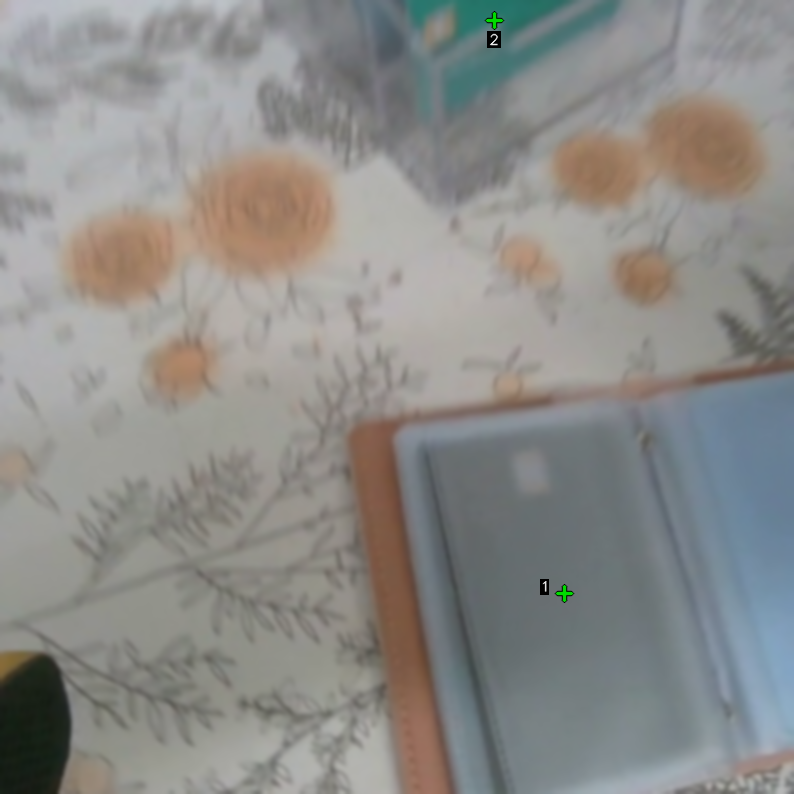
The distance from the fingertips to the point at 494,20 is 205 mm.
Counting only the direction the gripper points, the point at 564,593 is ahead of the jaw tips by 88 mm.
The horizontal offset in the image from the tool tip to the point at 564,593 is 32 mm right.
